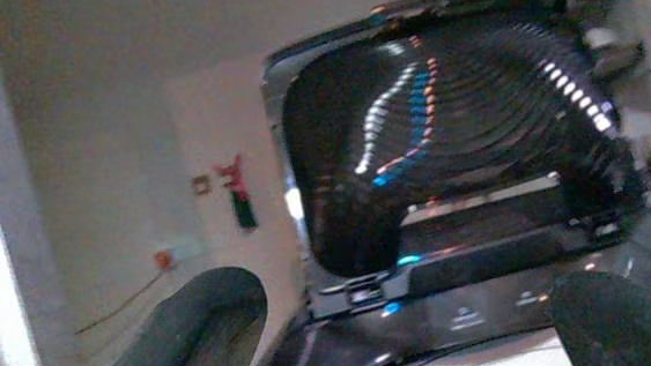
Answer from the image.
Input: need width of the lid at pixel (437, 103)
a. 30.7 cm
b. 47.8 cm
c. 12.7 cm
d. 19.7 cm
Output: b
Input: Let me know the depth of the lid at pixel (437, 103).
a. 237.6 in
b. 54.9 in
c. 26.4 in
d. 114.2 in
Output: c
